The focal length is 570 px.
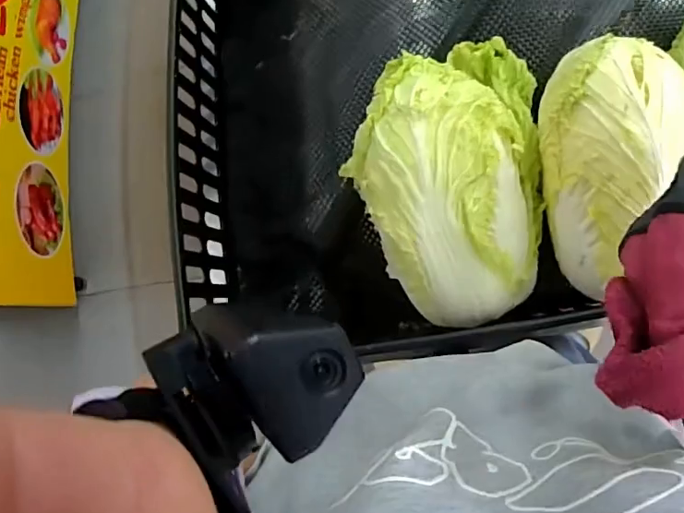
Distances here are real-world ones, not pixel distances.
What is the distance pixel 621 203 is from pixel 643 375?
0.22 meters

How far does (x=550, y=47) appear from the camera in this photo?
1.606 ft

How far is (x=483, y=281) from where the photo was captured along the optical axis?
1.491 ft

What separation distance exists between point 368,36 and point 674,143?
0.33m

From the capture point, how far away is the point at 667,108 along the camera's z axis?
363 mm

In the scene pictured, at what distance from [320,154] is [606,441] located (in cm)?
39.0

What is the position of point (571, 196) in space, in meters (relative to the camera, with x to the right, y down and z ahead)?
(0.181, -0.047, 0.422)

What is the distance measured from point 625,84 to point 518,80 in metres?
0.12

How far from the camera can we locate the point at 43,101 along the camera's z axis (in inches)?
50.04

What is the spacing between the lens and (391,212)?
45.2cm

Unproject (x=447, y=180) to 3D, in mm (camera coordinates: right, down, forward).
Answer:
(82, -59, 433)

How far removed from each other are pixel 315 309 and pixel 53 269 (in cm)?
94.9

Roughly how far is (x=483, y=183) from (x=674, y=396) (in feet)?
0.85

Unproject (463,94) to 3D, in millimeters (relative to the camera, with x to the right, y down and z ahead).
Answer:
(95, -130, 433)

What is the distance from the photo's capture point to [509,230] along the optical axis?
0.46 meters

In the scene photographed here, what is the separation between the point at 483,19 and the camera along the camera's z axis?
493 millimetres

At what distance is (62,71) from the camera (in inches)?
53.46

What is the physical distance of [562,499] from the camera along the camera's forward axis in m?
0.24
